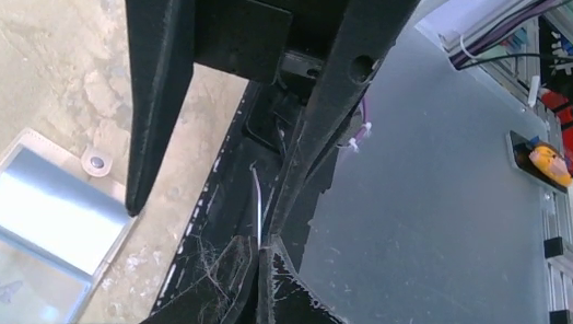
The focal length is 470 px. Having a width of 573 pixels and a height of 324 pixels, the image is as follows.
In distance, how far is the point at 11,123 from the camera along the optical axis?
348 millimetres

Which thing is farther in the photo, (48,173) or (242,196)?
(242,196)

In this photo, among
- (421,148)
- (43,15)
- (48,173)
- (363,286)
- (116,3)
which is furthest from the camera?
(421,148)

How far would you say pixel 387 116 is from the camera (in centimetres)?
61.1

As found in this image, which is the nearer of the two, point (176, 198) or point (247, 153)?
point (176, 198)

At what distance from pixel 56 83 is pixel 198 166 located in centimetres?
13.5

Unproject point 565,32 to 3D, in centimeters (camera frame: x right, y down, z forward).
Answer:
(72.4, -33.5, 121.4)

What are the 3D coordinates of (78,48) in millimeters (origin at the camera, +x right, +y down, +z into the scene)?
(-180, -97, 403)

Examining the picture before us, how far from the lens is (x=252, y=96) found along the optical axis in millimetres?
489

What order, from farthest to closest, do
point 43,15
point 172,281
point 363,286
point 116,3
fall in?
point 363,286
point 116,3
point 43,15
point 172,281

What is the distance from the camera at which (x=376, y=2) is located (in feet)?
0.417

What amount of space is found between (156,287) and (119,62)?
20.1cm

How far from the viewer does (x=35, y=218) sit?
32.9 centimetres

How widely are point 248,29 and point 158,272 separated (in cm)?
26.3

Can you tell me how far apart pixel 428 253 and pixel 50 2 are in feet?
1.538

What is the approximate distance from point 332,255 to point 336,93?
0.347m

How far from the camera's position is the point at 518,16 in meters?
0.694

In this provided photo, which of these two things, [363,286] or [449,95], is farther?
[449,95]

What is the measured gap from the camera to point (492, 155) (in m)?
0.727

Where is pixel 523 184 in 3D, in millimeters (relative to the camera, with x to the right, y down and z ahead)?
(379, 36, 750)

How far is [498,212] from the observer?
67.2 centimetres

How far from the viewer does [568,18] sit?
3.994 feet

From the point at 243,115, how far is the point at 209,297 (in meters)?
0.390
